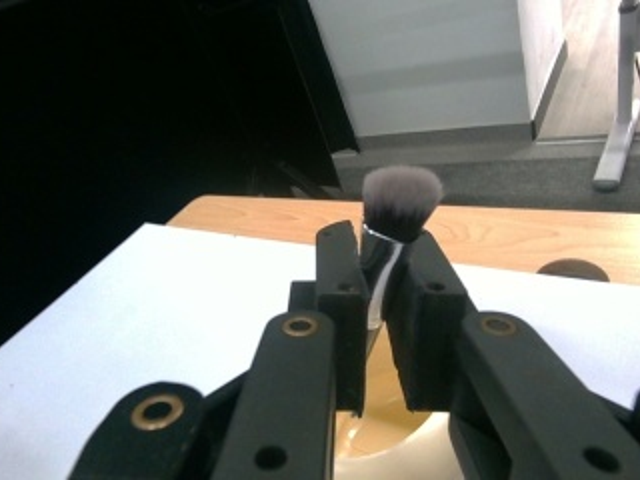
Say how far the spot at (x=527, y=139) is from the makeup brush at (x=401, y=207). Give it in feet. Return JSON. Answer: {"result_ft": 5.6}
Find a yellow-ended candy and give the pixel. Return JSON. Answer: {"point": null}
